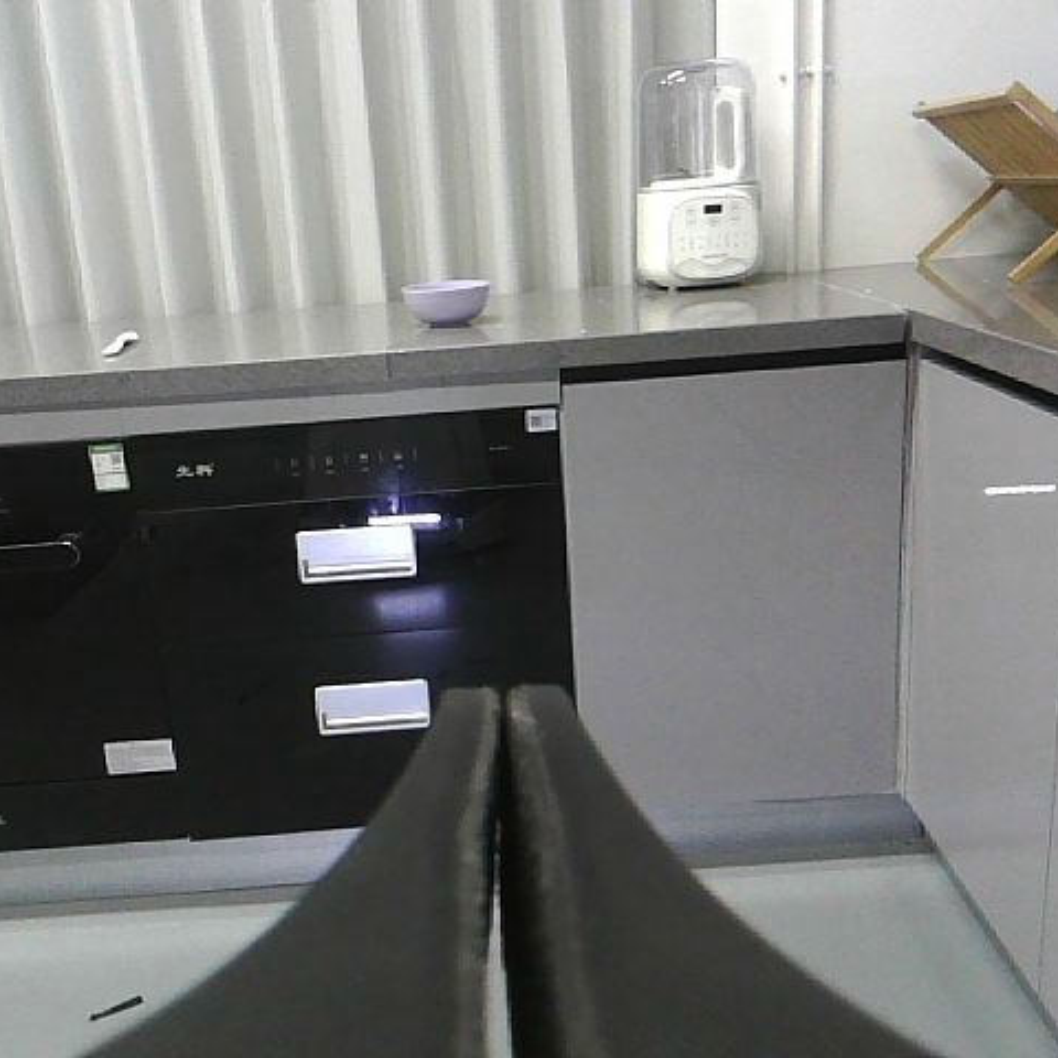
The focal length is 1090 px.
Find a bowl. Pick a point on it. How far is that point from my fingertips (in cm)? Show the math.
Where the fingertips would meet: pixel (506, 767), depth ≈ 12.0 cm
Bowl: pixel (450, 303), depth ≈ 157.3 cm
Forward = object depth - fingertip depth = 157.3 - 12.0 = 145.3 cm
Right of the fingertips ≈ -8.0 cm
Down from the fingertips ≈ -30.6 cm
Straight-line distance = √(forward² + right² + down²) = √(145.3² + (-8.0)² + (-30.6)²) = 148.7 cm
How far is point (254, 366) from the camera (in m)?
1.42
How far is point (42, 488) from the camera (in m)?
1.48
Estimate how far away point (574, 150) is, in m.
1.95
